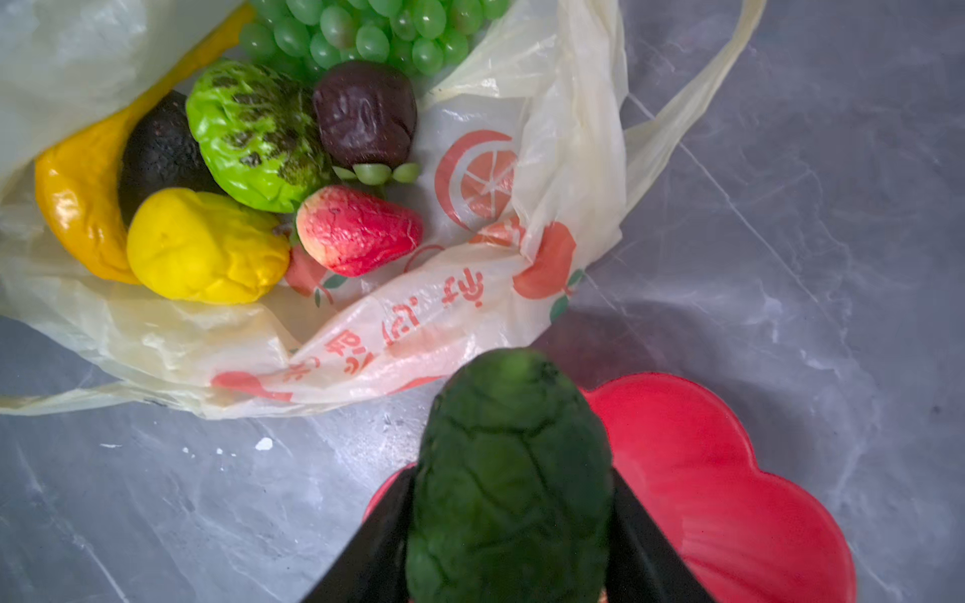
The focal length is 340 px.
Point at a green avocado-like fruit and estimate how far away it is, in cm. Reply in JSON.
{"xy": [514, 480], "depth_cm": 6.9}
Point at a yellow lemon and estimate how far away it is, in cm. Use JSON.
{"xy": [206, 249], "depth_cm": 17.9}
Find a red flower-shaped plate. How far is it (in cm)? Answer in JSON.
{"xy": [759, 541], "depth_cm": 17.9}
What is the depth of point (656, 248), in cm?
21.4
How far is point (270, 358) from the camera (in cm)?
18.8
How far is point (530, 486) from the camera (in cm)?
6.9
